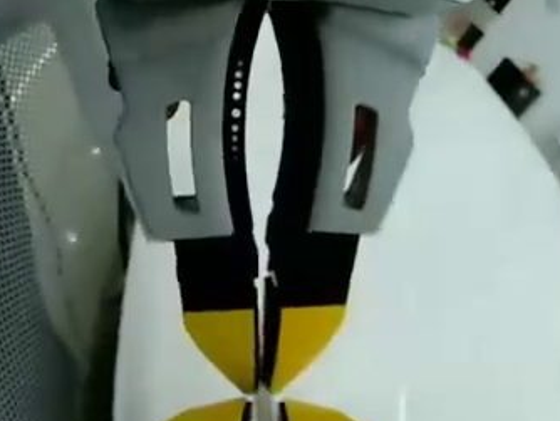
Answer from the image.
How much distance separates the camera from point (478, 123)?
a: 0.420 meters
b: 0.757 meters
b: 0.757 meters
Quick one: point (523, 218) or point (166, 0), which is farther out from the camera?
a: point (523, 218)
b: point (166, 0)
a: point (523, 218)
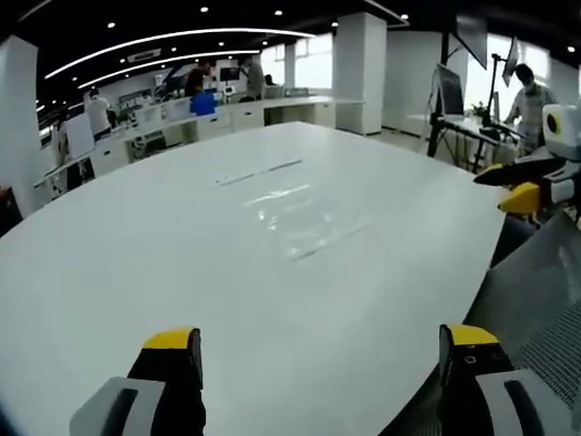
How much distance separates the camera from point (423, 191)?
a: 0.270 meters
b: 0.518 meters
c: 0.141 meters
b: 0.518 meters
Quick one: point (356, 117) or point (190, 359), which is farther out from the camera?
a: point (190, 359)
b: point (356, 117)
b: point (356, 117)
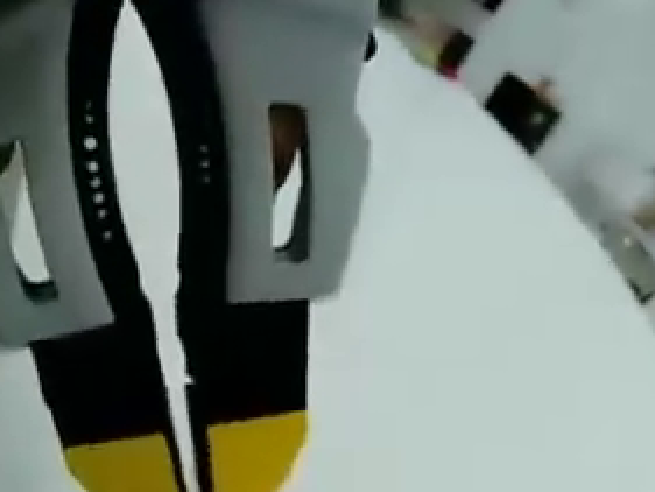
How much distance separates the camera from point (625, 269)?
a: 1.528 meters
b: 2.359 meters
b: 2.359 meters
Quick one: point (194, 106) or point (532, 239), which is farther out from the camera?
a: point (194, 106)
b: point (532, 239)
b: point (532, 239)
